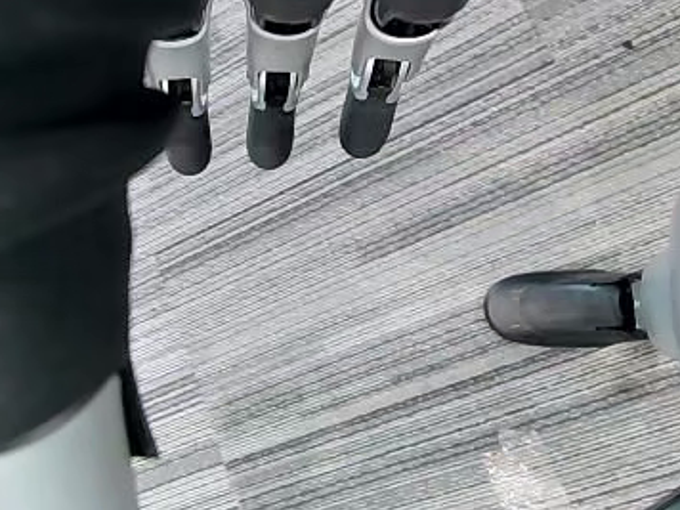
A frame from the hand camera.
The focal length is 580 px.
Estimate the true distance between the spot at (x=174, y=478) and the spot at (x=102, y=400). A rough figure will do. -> Estimated: 64 centimeters.
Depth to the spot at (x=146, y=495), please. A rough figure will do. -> Approximately 64 centimeters.
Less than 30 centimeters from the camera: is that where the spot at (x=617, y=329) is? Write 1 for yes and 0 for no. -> 0
